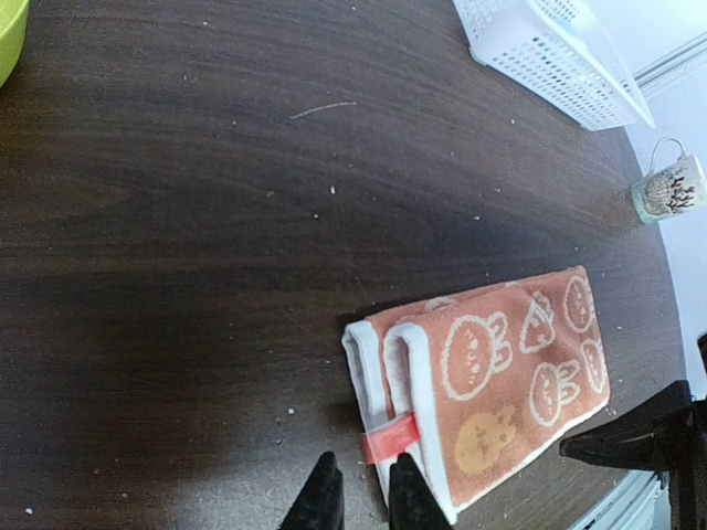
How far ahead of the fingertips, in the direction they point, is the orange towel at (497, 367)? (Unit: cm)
Roughly 11.3 cm ahead of the tips.
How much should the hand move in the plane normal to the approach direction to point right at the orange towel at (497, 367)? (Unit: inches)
To center the orange towel at (497, 367) on the tool axis, the gripper moves 3.2 in right and 2.2 in down.
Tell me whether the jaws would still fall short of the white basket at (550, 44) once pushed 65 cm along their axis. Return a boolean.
false
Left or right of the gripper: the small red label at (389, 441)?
The small red label at (389, 441)? right.
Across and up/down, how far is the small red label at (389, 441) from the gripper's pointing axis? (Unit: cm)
To line the gripper up with the small red label at (389, 441) in its own frame, it should move 1.1 cm right and 5.7 cm down.
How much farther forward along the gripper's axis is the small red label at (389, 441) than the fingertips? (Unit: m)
Close to 0.058 m.
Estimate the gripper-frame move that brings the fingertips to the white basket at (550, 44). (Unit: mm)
The TCP reaches the white basket at (550, 44) after a tool-frame translation of 184 mm right, 178 mm up and 299 mm forward.
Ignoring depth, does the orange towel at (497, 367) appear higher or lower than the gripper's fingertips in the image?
In the image, the orange towel at (497, 367) appears higher than the gripper's fingertips.
